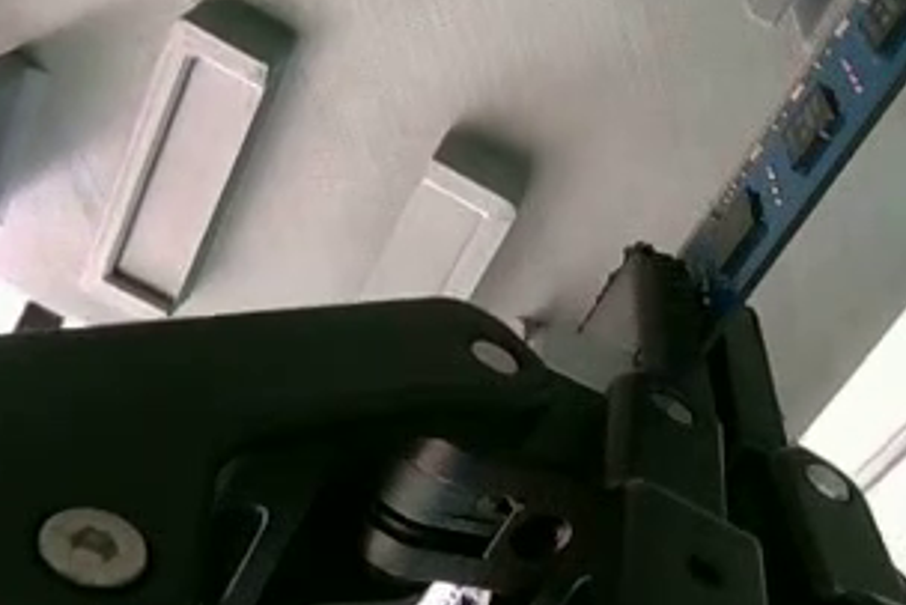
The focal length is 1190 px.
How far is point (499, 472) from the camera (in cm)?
11.5
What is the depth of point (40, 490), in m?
0.08
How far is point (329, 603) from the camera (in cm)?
11.0
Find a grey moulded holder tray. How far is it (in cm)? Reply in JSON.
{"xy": [222, 64], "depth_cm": 19.6}
